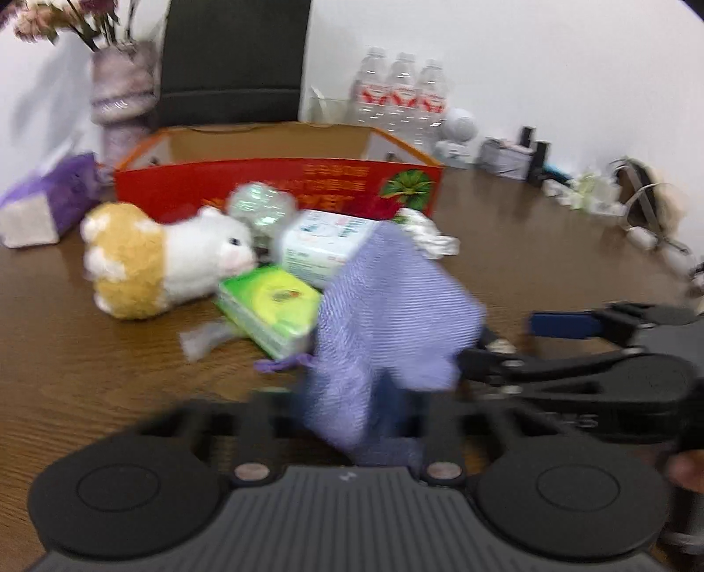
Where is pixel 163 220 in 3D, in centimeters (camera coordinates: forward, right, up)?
(26.6, -17.4, 7.1)

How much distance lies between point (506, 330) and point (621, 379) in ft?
0.436

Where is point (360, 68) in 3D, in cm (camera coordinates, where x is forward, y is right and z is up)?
(54.0, 2.1, 45.0)

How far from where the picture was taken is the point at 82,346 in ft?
0.529

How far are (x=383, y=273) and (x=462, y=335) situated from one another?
0.061 m

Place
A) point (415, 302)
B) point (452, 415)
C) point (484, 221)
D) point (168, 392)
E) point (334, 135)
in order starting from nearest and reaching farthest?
point (452, 415), point (168, 392), point (415, 302), point (484, 221), point (334, 135)

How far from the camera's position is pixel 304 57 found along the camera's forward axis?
42.4 centimetres

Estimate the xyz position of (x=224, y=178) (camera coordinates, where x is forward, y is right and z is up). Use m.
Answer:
(0.259, -0.109, 0.102)

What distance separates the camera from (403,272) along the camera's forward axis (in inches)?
7.54

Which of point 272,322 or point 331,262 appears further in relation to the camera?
point 331,262

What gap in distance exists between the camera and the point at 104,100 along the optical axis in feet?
1.200

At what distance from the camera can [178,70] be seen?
1.280 feet

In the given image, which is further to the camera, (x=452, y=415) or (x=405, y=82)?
(x=405, y=82)

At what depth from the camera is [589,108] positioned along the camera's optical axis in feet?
2.126

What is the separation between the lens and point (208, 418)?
0.080 m

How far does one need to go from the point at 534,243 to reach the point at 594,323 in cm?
22.8

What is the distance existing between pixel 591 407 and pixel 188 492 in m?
0.129

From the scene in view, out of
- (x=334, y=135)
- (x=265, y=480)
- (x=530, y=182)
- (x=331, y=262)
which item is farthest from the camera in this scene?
(x=530, y=182)

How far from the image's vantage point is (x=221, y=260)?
0.201m

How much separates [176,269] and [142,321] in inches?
1.86

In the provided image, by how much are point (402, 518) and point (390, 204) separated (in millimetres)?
309

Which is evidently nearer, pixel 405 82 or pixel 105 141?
pixel 105 141

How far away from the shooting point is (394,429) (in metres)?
0.096
